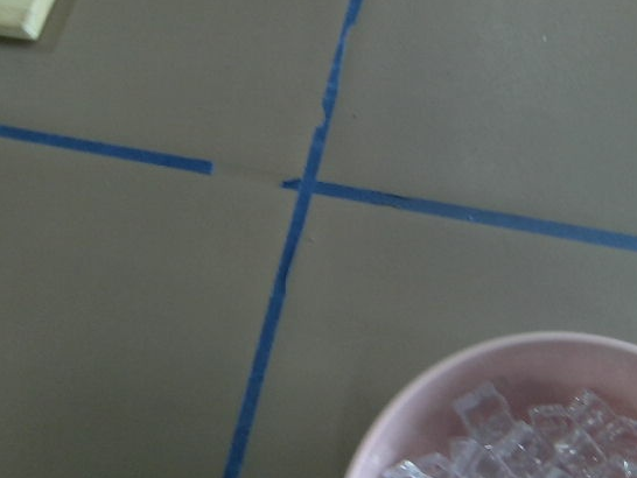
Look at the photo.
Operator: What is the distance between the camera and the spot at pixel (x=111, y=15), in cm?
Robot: 45.1 cm
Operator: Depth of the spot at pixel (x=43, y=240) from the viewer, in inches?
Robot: 15.8 in
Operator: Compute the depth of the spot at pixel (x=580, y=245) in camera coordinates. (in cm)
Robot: 33.7 cm
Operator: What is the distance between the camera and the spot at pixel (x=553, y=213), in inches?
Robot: 13.6 in
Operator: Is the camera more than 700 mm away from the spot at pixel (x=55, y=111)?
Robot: no
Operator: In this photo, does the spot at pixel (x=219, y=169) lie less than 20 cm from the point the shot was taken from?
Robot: no
